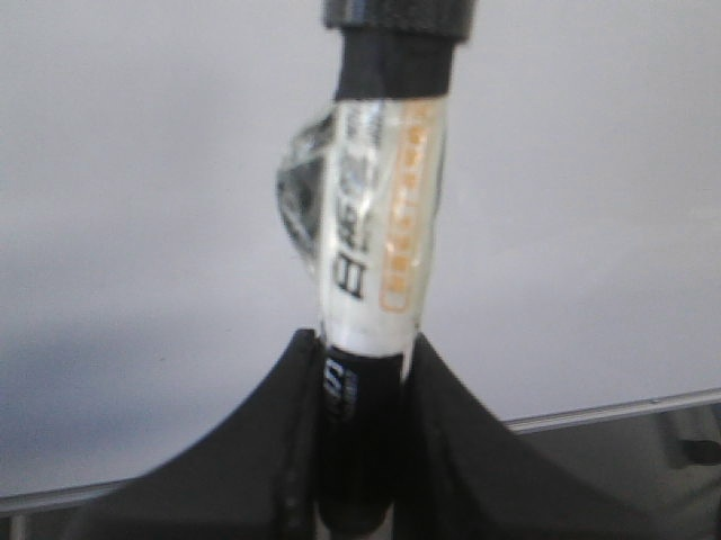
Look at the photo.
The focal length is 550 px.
Of the spot at pixel column 439, row 416 and the spot at pixel column 650, row 84, the one farther from the camera is the spot at pixel column 650, row 84.
In this image, the depth of the spot at pixel column 626, row 397 is roughly 39.6 cm.
By my estimate, the spot at pixel column 584, row 138 is 24.4 cm from the camera.
